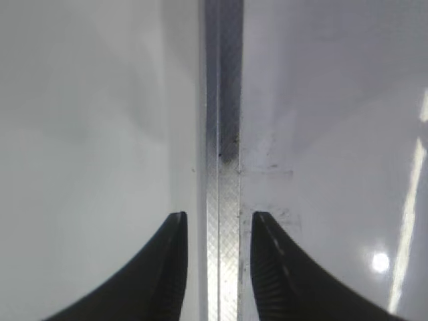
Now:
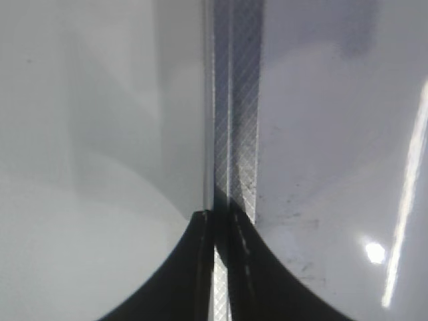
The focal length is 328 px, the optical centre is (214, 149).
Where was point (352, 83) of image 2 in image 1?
[320, 61]
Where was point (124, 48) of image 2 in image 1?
[135, 28]
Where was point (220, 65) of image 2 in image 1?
[212, 43]
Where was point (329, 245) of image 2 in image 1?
[305, 201]
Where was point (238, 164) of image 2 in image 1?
[227, 127]
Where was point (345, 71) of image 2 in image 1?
[314, 50]
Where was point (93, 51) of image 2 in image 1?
[112, 30]
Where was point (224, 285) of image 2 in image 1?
[215, 231]
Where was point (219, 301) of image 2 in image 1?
[211, 247]
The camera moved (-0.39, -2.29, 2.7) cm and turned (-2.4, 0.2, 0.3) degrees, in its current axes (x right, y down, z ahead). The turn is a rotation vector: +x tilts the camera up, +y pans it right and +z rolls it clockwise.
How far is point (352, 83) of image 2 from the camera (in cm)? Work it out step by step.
In image 1: (320, 61)
Lens distortion: small
With the camera's turn undone = (320, 61) rotated by (2.4, -0.2, -0.3) degrees = (320, 46)
Disparity in y = 46 − 83 = -37 px
Pixels from centre = 46 − 149 = -103 px
Depth = (focal length × move down − pixels from centre × move ahead) ÷ disparity = (328 × (-2.29) − (-103) × 2.7) ÷ (-37) = (-751.12 − (-278.1)) ÷ (-37) = -473.02 ÷ (-37) = 12.8 cm
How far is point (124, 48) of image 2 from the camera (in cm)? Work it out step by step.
In image 1: (135, 28)
Lens distortion: small
With the camera's turn undone = (135, 28) rotated by (2.4, -0.2, -0.3) degrees = (132, 12)
Disparity in y = 12 − 48 = -36 px
Pixels from centre = 12 − 149 = -137 px
Depth = (focal length × move down − pixels from centre × move ahead) ÷ disparity = (328 × (-2.29) − (-137) × 2.7) ÷ (-36) = (-751.12 − (-369.9)) ÷ (-36) = -381.22 ÷ (-36) = 10.6 cm
